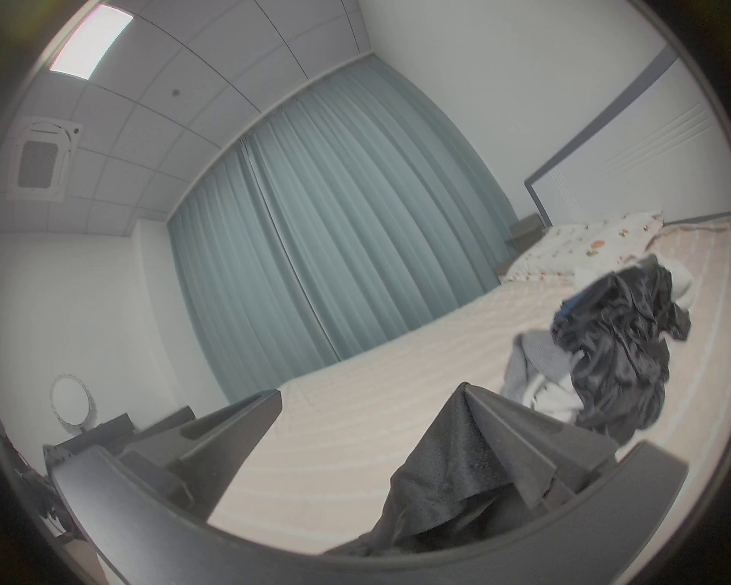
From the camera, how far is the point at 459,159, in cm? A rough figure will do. 123 centimetres
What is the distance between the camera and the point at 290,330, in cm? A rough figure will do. 160 centimetres
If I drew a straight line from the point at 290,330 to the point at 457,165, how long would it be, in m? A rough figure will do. 1.86 metres
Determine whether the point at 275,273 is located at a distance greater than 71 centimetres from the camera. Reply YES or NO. YES
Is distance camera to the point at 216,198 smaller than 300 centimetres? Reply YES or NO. YES
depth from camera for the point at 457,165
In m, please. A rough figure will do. 1.24 metres
